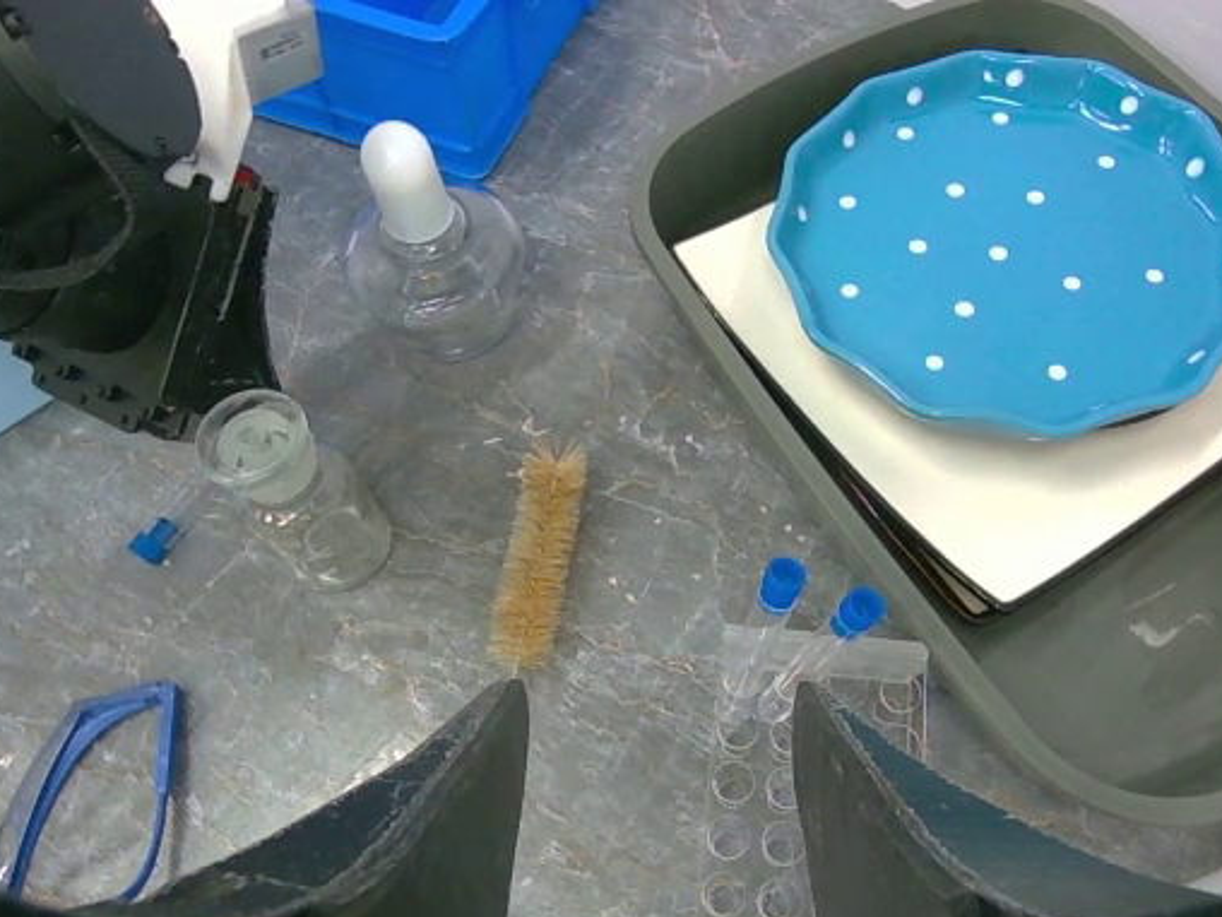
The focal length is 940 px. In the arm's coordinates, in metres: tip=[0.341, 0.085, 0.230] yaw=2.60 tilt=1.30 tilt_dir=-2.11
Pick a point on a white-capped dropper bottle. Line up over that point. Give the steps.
White-capped dropper bottle: at (431, 253)
Going straight down, the gripper lands at: (664, 882)
Error right in the picture ≈ -0.094 m
Error up in the picture ≈ 0.239 m
Picture right, in the arm's axes = (cos(yaw), sin(yaw)) = (cos(2.60), sin(2.60)) = (-0.857, 0.516)
Picture up, in the arm's axes = (-sin(yaw), cos(yaw)) = (-0.516, -0.857)
Move = error right × picture right + error up × picture up = -0.094 × (-0.857, 0.516) + 0.239 × (-0.516, -0.857) = (-0.043, -0.253) m
Goal = tip + move = (0.341, 0.085) + (-0.043, -0.253) = (0.298, -0.168) m
Distance to move = √((-0.043)² + (-0.253)²) = 0.257 m
Lined up before the move (within 0.02 m)? 0.257 ≥ 0.02, so no
